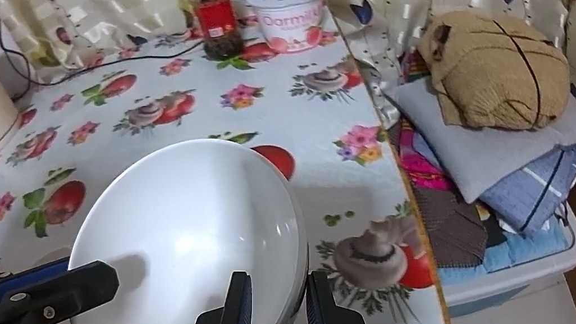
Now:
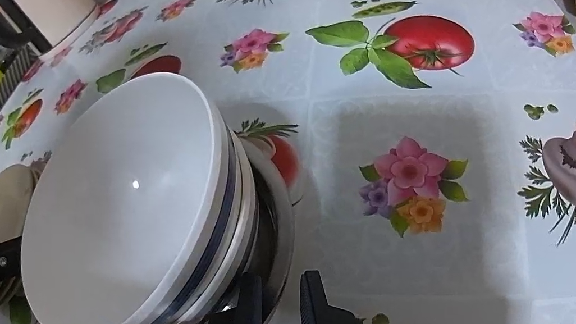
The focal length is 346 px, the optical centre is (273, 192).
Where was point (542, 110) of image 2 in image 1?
[339, 217]
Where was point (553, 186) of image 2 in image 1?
[339, 275]
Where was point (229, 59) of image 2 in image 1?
hidden
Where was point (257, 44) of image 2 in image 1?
hidden
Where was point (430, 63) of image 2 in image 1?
hidden
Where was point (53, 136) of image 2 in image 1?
out of view
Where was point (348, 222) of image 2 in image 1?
hidden
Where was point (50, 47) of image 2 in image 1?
out of view
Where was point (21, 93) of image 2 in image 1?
out of view
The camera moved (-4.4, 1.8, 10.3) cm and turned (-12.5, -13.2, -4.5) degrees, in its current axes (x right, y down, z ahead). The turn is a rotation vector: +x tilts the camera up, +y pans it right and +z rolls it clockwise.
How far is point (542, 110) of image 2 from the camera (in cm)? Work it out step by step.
Match in image 1: (339, 217)
Lens distortion: too large to triangulate
Depth ~ 16.0 cm
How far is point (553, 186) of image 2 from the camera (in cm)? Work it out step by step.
Match in image 1: (339, 275)
Lens distortion: too large to triangulate
Depth ~ 14.0 cm
